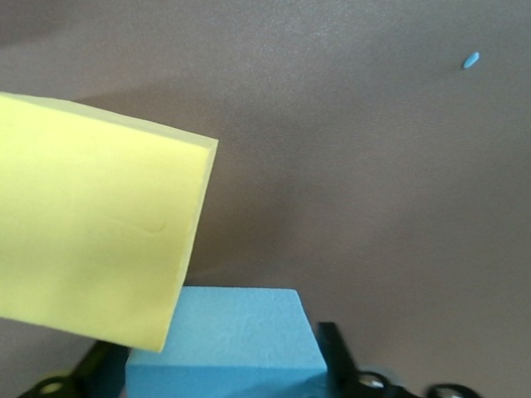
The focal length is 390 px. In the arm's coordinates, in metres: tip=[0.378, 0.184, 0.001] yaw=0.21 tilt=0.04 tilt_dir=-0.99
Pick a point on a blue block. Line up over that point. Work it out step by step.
Blue block: pixel (227, 364)
Where the gripper would land: (222, 336)
Gap right in the picture ≈ 0.003 m
Gap up in the picture ≈ 0.016 m (measured in the arm's xy plane; from this camera angle, the point appears below the landing spot)
Picture right, in the arm's axes = (cos(yaw), sin(yaw)) = (cos(0.21), sin(0.21)) = (0.978, 0.208)
Picture up, in the arm's axes = (-sin(yaw), cos(yaw)) = (-0.208, 0.978)
Move = gap right × picture right + gap up × picture up = 0.003 × (0.978, 0.208) + 0.016 × (-0.208, 0.978) = (0.000, 0.016) m
Target = tip + move = (0.378, 0.184) + (0.000, 0.016) = (0.378, 0.200) m
Length of the move = √(0.000² + 0.016²) = 0.016 m
Lined up already (within 0.02 m)? 0.016 < 0.02, so yes
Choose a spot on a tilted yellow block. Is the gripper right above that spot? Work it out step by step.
Tilted yellow block: pixel (76, 224)
Where the gripper would land: (222, 336)
Gap right in the picture ≈ -0.035 m
Gap up in the picture ≈ 0.062 m
Picture right, in the arm's axes = (cos(yaw), sin(yaw)) = (cos(0.21), sin(0.21)) = (0.978, 0.208)
Picture up, in the arm's axes = (-sin(yaw), cos(yaw)) = (-0.208, 0.978)
Move = gap right × picture right + gap up × picture up = -0.035 × (0.978, 0.208) + 0.062 × (-0.208, 0.978) = (-0.047, 0.053) m
Target = tip + move = (0.378, 0.184) + (-0.047, 0.053) = (0.331, 0.237) m
Length of the move = √((-0.047)² + 0.053²) = 0.071 m
Lined up (within 0.02 m)? 0.071 ≥ 0.02, so no
